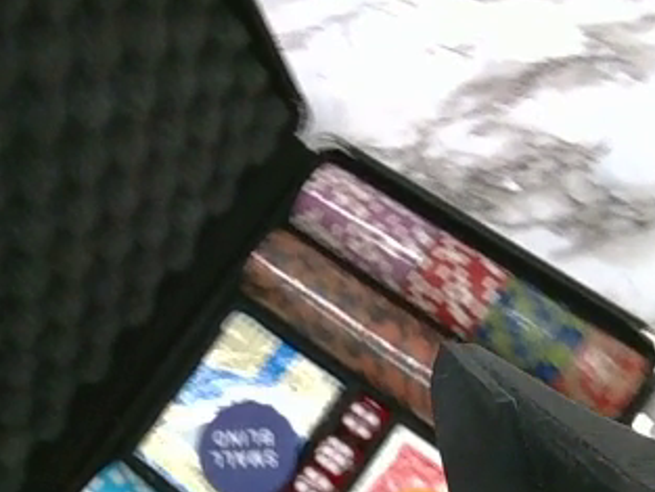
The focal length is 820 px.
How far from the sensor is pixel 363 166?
1.410 ft

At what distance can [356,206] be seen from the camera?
1.351 ft

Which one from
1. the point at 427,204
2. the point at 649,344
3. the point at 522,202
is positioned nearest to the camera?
the point at 649,344

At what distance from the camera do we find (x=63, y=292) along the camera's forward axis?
0.353m

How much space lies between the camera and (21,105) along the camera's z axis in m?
0.284

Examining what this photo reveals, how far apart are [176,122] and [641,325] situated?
234 mm

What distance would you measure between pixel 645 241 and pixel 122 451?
289mm

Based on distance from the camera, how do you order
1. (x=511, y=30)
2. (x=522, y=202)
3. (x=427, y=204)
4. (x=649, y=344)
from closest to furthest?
(x=649, y=344) → (x=427, y=204) → (x=522, y=202) → (x=511, y=30)

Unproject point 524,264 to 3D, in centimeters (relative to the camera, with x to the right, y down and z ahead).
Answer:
(9.4, 0.9, 40.9)

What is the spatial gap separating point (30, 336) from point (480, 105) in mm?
275

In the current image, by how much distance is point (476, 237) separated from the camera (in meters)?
0.414

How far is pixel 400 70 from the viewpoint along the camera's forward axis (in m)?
0.483

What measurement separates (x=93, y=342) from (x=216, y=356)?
64mm

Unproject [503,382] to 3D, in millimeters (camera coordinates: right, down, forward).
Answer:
(25, 19, 120)

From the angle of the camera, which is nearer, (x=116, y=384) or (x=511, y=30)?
(x=116, y=384)

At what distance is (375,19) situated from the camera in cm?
49.4

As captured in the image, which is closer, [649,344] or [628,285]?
[649,344]

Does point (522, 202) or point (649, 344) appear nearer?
point (649, 344)

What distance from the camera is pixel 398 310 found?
40.2cm

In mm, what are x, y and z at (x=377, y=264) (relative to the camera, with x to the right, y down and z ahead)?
(24, 9, 409)

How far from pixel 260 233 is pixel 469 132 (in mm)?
136

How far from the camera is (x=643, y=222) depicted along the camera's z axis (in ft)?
1.467

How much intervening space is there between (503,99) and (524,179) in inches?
1.91
